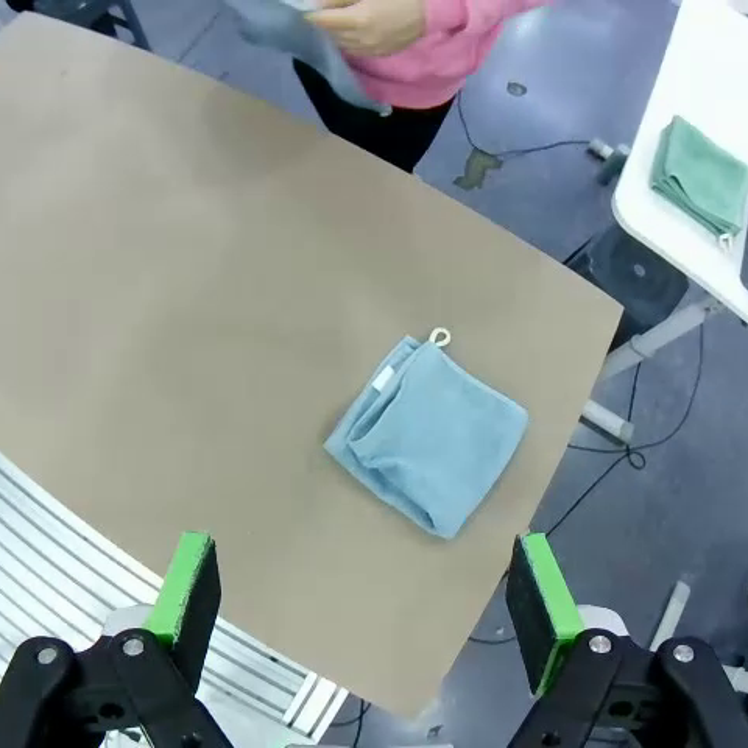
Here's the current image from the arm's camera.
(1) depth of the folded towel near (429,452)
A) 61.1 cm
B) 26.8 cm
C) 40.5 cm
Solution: A) 61.1 cm
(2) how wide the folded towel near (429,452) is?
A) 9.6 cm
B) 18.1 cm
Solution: B) 18.1 cm
